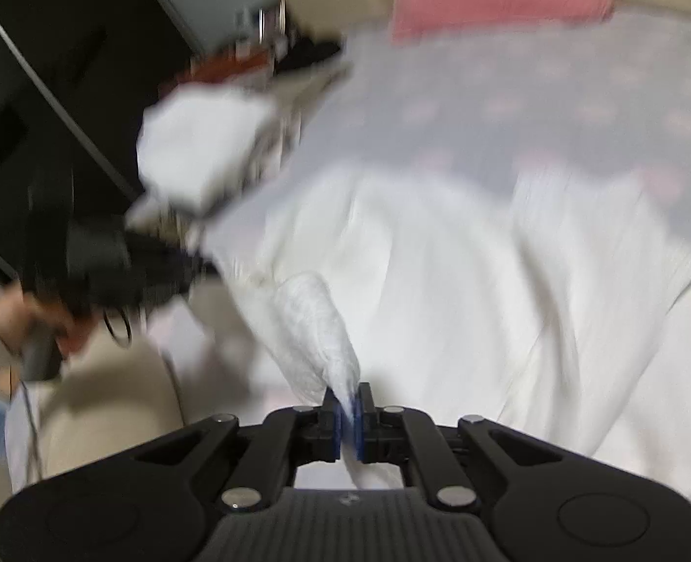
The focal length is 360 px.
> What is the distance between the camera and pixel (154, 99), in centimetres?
175.8cm
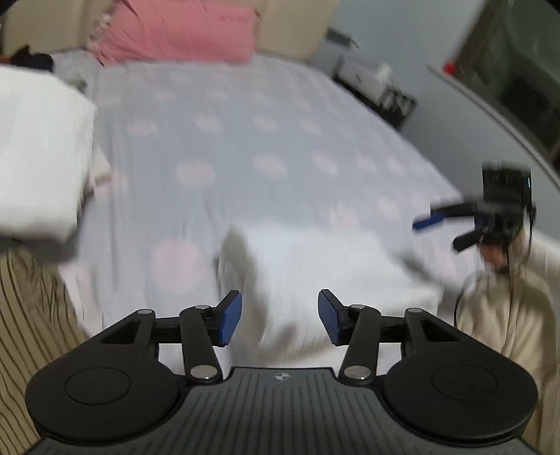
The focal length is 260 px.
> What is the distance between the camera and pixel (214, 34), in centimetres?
86.8cm
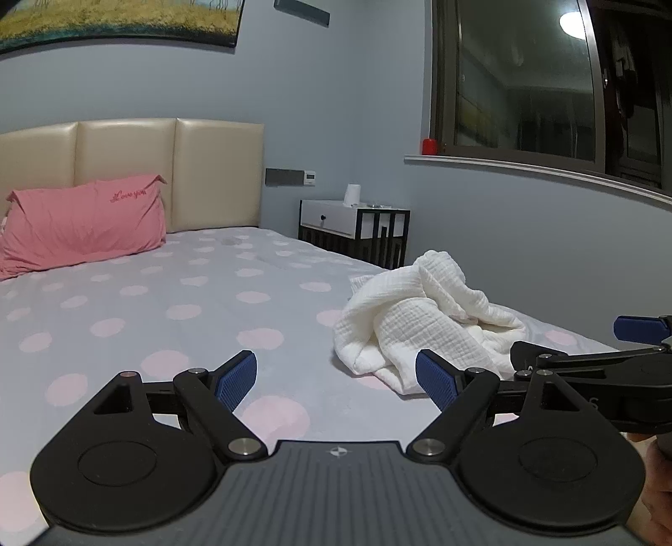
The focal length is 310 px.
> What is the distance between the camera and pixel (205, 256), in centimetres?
90.8cm
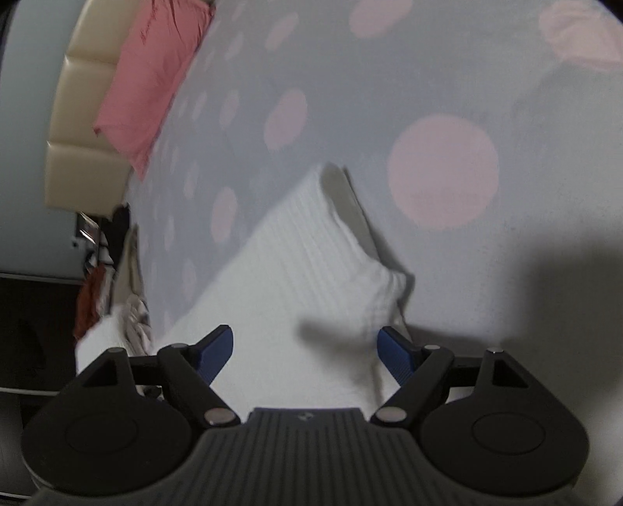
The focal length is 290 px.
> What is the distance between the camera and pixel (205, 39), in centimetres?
67.6cm
